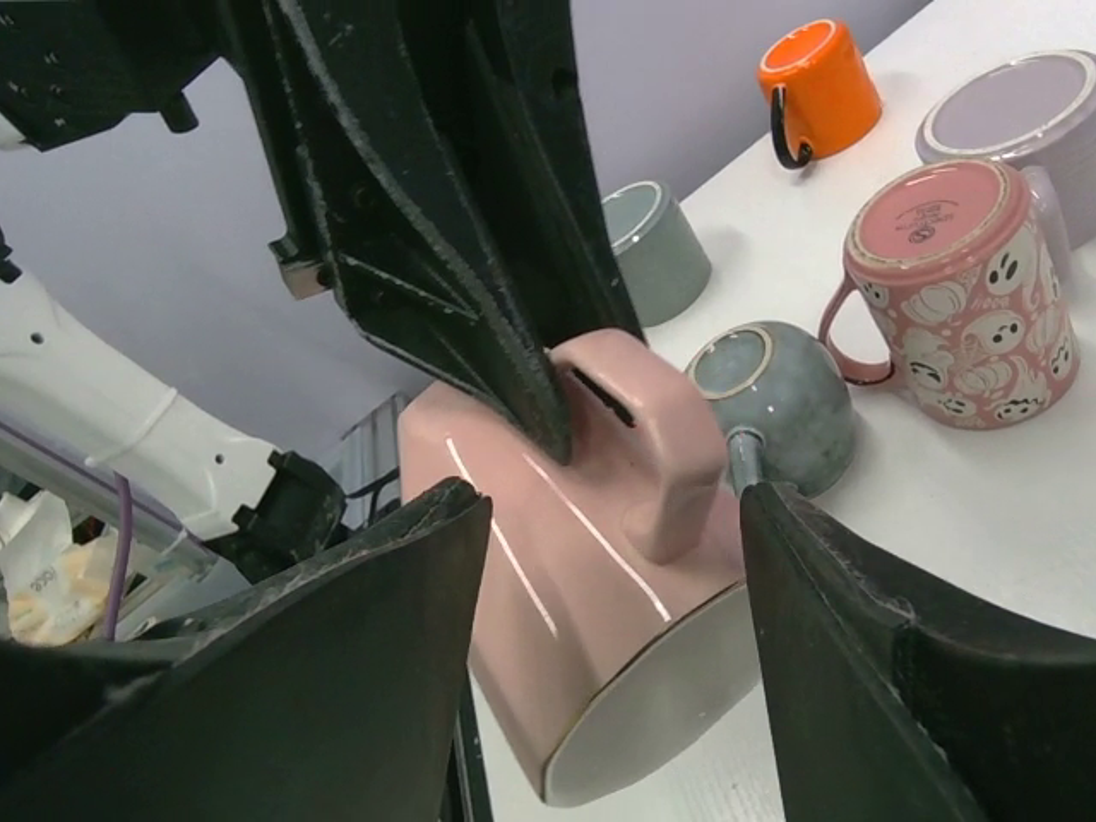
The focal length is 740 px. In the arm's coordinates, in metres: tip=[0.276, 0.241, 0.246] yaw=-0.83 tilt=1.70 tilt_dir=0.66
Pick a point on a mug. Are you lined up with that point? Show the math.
Mug: pixel (954, 249)
Where the gripper would land if it went straight down: (639, 526)
Gap right in the picture: about 0.098 m
Gap up in the picture: about 0.190 m
Picture right, in the arm's axes = (cos(yaw), sin(yaw)) = (cos(-0.83), sin(-0.83)) = (0.675, -0.738)
Picture up, in the arm's axes = (-sin(yaw), cos(yaw)) = (0.738, 0.675)
Move = gap right * picture right + gap up * picture up = 0.098 * (0.675, -0.738) + 0.190 * (0.738, 0.675) = (0.206, 0.056) m
New position = tip + move = (0.276, 0.241) + (0.206, 0.056) = (0.482, 0.297) m
Distance to move = sqrt(0.206^2 + 0.056^2) = 0.213 m
Lined up (within 0.02 m)? 0.213 >= 0.02, so no
